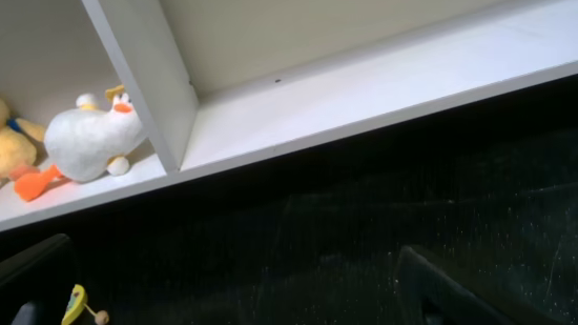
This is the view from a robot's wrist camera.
Suppose the frame were flipped horizontally; would the duck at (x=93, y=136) then be leftward of the plush duckling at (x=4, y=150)? Return JSON.
=> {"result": "yes"}
If the column index for the plush duckling were accidentally copied from the duck, would it be too small or too large, with columns numbered left to right? Return JSON.
=> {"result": "too large"}
